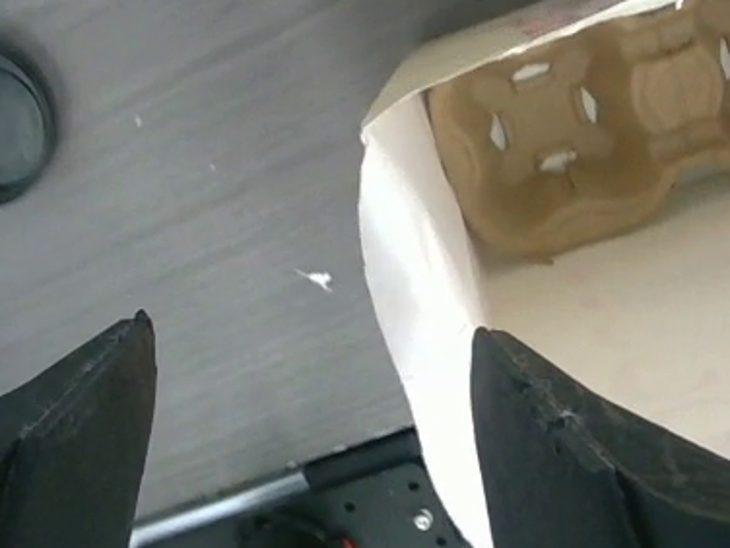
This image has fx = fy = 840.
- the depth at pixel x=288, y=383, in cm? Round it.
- roughly 48 cm
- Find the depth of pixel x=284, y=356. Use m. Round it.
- roughly 0.48 m
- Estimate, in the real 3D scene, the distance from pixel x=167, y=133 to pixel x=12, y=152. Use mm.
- roughly 86 mm
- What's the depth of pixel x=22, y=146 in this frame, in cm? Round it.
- roughly 44 cm
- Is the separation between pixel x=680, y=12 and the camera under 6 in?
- no
